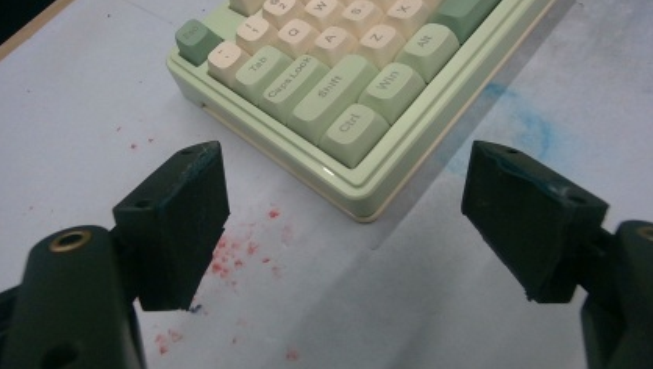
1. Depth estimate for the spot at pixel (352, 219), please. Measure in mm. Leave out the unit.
140
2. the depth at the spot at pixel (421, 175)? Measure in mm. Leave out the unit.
140
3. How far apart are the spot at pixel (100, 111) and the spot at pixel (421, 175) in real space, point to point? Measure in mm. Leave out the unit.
216
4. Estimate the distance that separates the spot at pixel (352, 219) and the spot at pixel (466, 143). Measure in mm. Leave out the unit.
57
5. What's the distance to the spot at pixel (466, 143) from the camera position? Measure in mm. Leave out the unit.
141
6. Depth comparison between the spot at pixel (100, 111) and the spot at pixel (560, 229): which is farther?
spot at pixel (100, 111)
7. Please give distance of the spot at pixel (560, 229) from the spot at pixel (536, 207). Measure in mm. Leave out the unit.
7
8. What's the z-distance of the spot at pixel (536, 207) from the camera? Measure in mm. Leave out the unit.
77
